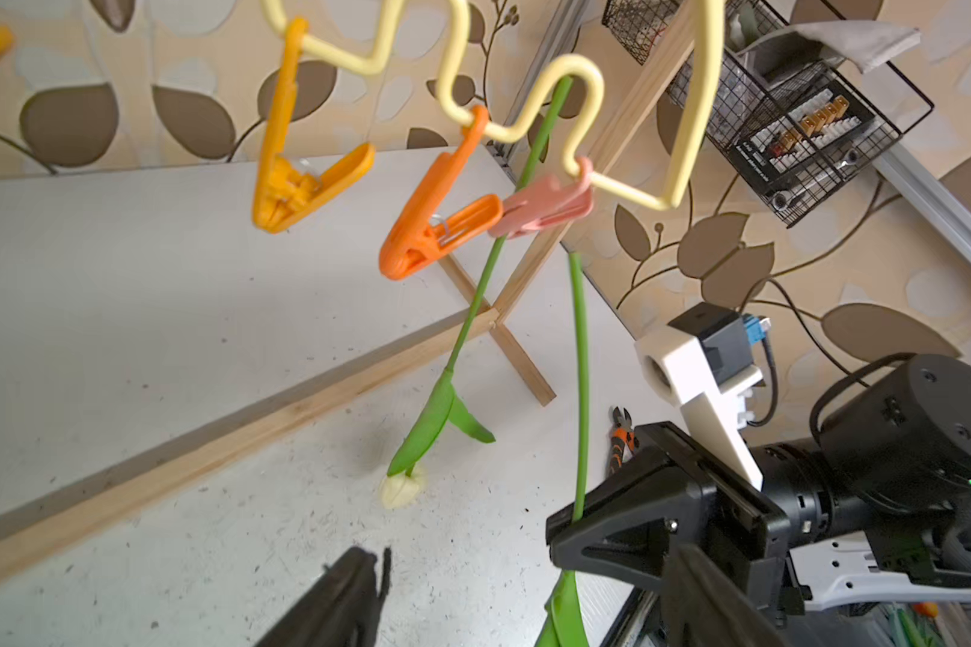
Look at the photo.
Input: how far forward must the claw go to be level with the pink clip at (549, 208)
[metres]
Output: about 0.114 metres
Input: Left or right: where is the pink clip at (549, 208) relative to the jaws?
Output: right
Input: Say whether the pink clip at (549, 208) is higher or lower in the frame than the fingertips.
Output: higher
